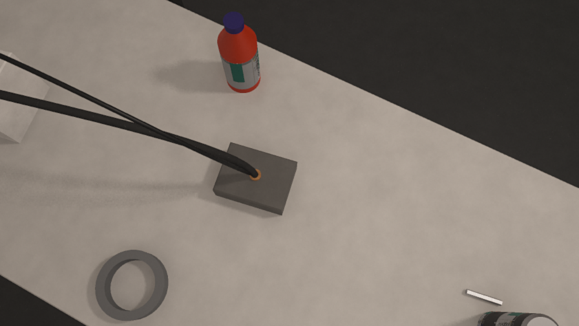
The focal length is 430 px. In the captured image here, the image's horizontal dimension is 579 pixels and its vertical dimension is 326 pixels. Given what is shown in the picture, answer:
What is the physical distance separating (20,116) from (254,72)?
0.40 meters

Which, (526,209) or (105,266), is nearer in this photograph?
(105,266)

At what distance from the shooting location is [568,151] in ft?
5.66

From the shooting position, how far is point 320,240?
0.70 meters

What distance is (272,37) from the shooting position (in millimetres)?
1869

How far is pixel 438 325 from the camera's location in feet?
2.16

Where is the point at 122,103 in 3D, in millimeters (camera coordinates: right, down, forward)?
(-298, -106, 767)

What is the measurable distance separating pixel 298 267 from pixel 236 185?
16.4 centimetres

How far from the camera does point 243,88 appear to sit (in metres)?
0.76

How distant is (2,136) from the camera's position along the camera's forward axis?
73.1 centimetres

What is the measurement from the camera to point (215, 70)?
31.09 inches

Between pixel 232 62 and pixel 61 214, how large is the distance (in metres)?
0.37

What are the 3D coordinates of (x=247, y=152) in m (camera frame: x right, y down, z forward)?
(-0.069, -0.017, 0.700)

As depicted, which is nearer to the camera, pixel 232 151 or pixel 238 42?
pixel 238 42

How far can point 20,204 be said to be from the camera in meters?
0.71

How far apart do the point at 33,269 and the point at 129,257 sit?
0.525 feet

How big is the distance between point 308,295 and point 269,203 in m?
0.16

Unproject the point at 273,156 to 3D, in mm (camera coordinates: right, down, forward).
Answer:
(-26, -11, 698)

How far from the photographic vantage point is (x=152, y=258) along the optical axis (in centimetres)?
66.1

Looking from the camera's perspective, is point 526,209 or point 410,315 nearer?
point 410,315

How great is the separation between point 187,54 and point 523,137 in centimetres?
148.0
